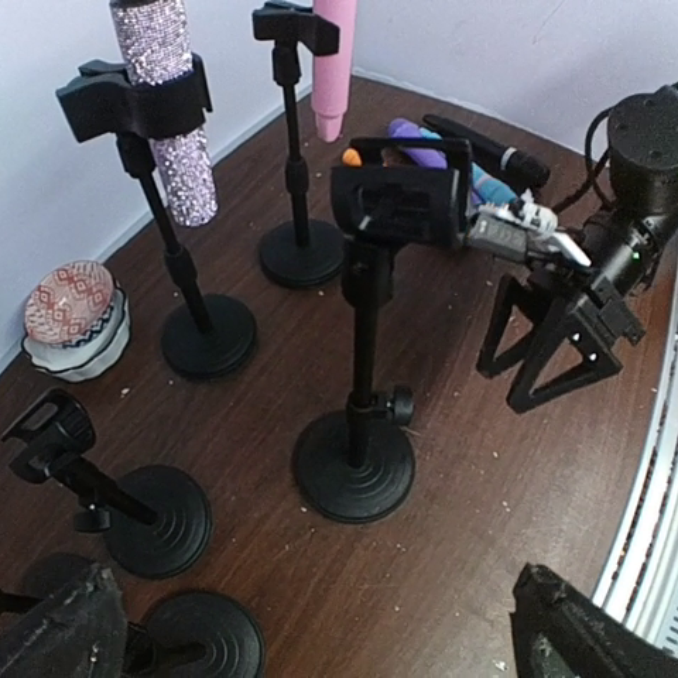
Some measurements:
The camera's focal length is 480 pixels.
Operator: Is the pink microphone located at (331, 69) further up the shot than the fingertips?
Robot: Yep
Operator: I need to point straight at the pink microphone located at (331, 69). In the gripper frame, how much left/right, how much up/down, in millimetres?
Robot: 10 to the right, then 157 up
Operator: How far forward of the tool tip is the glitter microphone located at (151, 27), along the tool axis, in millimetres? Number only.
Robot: 193
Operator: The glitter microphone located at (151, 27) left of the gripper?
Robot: Yep
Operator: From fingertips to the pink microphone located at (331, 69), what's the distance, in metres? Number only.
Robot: 0.378
